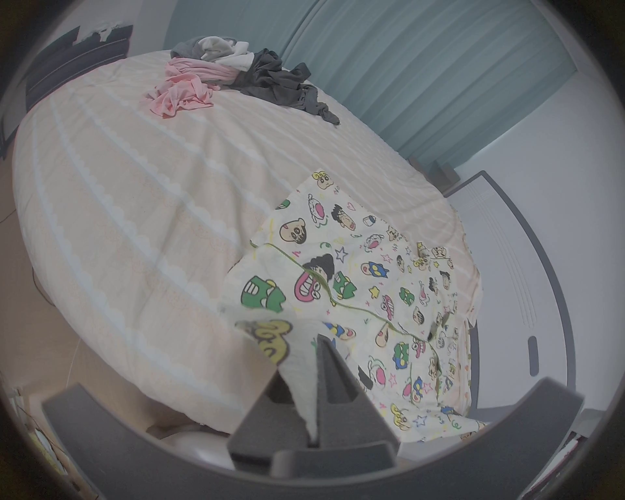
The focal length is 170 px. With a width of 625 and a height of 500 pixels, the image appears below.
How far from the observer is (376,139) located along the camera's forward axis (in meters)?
0.874

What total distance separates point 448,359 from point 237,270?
52.8 cm

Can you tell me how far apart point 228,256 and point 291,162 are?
23.7cm

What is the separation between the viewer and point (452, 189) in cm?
106.3

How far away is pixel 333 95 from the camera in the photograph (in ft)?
3.392

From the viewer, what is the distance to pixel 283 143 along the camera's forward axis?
34.1cm

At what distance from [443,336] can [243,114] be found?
74.2cm

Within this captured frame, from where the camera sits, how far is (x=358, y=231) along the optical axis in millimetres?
335

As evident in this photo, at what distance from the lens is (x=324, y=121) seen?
541 mm

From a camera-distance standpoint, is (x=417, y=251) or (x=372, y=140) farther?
(x=372, y=140)

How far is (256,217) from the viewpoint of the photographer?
226 mm

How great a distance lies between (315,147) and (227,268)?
14.99 inches

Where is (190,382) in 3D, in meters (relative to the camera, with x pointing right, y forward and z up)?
(-0.116, 0.113, -0.127)

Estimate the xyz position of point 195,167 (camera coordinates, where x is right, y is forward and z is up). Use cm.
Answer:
(-17.2, 20.4, 12.3)

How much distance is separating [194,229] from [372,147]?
84.8cm

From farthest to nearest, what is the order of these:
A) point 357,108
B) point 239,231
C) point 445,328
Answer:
point 357,108 → point 445,328 → point 239,231

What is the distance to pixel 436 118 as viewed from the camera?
3.090ft

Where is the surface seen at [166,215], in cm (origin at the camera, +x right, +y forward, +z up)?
(-17.2, 15.9, 4.0)

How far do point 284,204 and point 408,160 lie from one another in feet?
5.297

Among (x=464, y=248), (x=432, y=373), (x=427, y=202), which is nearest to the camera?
(x=432, y=373)

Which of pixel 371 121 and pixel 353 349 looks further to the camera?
pixel 371 121

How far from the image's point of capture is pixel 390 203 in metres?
0.485

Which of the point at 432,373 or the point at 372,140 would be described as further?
the point at 372,140
